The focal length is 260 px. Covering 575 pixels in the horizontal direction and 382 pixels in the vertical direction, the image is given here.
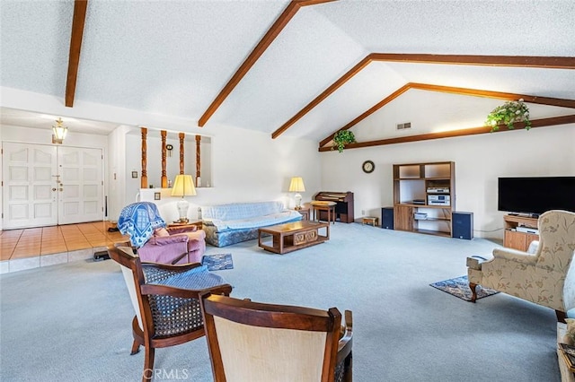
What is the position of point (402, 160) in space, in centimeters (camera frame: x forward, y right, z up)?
(700, 305, 80)

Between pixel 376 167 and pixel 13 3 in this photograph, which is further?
pixel 376 167

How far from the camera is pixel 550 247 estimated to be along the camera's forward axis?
86.2 inches

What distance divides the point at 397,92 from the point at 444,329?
19.8 ft

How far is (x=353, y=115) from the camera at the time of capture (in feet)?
24.6

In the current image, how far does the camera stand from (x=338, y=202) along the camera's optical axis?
26.2 ft

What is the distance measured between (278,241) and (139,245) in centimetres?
216

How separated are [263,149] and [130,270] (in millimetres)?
6047

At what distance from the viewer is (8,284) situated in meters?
3.25

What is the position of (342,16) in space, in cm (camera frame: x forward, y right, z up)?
(370, 78, 246)

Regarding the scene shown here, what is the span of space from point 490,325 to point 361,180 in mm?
5765

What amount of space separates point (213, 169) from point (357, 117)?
4384mm

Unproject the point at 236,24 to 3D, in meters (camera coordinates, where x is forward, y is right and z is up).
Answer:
(3.62, -0.70, 2.29)

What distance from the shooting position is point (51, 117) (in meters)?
5.04

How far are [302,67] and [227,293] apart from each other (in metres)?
4.46

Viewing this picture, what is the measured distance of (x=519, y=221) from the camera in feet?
15.0

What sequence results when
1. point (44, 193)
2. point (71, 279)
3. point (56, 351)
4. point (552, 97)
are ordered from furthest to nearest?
point (44, 193)
point (552, 97)
point (71, 279)
point (56, 351)

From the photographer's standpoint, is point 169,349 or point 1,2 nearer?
point 169,349

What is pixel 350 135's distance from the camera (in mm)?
7840

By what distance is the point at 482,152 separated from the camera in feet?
18.6

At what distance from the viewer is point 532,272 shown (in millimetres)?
2326

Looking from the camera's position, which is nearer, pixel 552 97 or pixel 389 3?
pixel 389 3

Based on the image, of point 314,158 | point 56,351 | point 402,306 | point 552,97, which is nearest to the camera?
point 56,351
